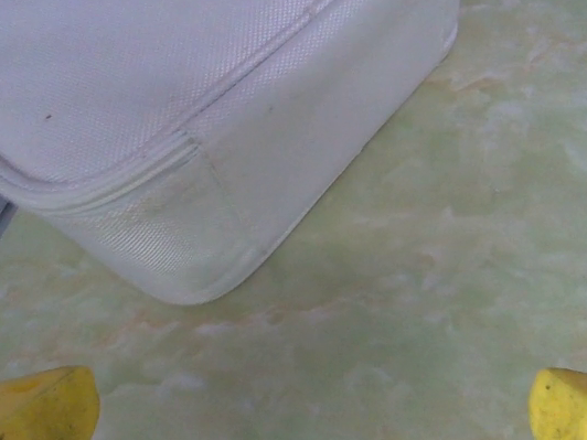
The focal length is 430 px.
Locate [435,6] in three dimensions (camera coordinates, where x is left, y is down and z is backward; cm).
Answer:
(-7.3, -11.0, -22.1)

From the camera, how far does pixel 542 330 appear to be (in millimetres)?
170

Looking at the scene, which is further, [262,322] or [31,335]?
[31,335]

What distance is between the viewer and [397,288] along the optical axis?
0.193 meters

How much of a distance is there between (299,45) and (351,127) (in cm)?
6.4

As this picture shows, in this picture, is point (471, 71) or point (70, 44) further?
point (471, 71)

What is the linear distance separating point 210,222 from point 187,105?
48mm

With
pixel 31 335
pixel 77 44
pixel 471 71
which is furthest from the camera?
pixel 471 71

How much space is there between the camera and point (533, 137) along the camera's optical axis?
0.219 meters

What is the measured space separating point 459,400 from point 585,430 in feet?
0.315

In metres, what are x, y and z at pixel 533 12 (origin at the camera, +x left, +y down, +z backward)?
(-0.151, -0.130, -0.268)

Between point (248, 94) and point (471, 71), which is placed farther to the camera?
point (471, 71)

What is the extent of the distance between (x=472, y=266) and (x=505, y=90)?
0.367 ft

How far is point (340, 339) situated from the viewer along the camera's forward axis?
18.6 cm

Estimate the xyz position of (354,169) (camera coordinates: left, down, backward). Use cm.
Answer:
(-3.3, -2.7, -23.3)

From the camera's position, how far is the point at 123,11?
17.0cm

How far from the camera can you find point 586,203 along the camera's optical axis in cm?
19.5

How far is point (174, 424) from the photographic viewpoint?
0.182m

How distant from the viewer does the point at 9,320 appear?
227 millimetres

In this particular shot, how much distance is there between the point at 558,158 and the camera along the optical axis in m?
0.210

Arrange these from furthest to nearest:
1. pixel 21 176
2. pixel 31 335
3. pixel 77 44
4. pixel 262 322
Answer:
pixel 31 335 > pixel 262 322 > pixel 77 44 > pixel 21 176

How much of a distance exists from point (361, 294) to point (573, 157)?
126 mm

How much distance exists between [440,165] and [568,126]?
2.73 inches
